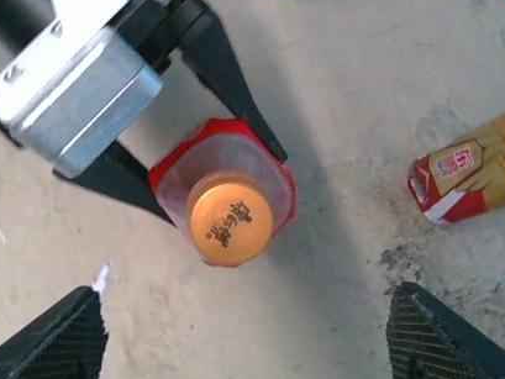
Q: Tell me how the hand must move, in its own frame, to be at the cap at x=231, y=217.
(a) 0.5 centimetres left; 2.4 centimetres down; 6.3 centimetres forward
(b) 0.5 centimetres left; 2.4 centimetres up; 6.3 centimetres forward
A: (a)
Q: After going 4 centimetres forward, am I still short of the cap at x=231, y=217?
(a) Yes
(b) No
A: (a)
